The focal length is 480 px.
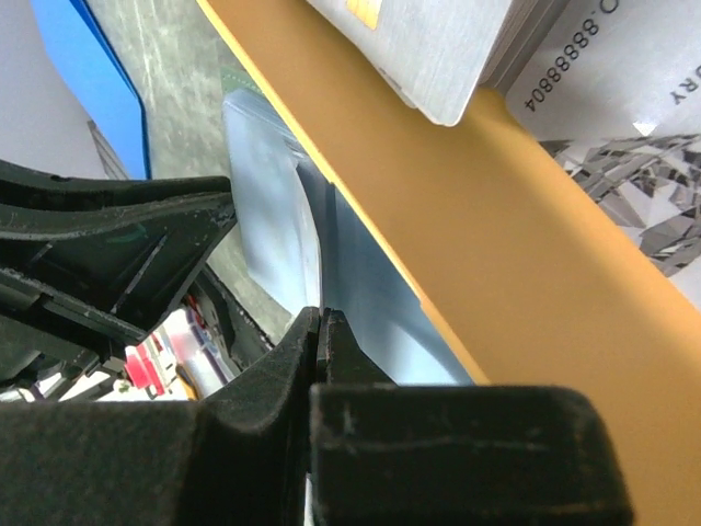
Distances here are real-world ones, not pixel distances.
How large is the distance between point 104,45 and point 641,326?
40.0cm

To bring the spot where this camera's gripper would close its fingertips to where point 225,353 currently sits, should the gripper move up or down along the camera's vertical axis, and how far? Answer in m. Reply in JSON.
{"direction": "down", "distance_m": 0.063}

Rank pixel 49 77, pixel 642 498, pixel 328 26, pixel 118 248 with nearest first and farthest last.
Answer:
pixel 642 498 < pixel 328 26 < pixel 118 248 < pixel 49 77

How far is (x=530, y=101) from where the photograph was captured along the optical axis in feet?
0.282

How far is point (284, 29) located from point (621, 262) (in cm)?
7.5

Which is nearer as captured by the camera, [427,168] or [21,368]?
[427,168]

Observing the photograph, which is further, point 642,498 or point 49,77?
point 49,77

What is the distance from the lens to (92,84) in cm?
42.4

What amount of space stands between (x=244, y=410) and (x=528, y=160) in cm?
6.6

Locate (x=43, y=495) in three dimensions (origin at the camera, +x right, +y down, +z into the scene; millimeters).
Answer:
(-19, 15, 29)

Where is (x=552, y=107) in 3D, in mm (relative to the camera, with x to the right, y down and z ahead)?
(35, -27, 83)

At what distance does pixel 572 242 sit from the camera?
0.272 ft

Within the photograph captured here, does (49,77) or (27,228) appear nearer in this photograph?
(27,228)

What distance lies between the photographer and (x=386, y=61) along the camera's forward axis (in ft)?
0.263

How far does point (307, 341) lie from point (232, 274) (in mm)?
231

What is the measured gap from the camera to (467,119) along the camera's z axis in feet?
0.298

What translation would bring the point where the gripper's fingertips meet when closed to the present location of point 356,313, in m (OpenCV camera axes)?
(0.010, 0.001, 0.028)

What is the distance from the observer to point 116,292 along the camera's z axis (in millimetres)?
217

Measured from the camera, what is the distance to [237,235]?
0.284 m

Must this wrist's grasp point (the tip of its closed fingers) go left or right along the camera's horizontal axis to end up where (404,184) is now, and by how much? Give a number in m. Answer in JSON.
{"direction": "right", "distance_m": 0.017}

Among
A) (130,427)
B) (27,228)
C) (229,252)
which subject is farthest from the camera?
(229,252)

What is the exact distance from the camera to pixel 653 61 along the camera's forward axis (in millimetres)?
70

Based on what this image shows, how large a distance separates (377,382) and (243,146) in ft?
0.412

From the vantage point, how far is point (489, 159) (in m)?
0.088

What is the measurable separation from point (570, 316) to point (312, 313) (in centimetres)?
7.6

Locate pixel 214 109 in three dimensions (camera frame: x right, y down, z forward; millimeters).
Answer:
(-67, -76, 233)

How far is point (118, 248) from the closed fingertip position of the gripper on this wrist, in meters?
0.114
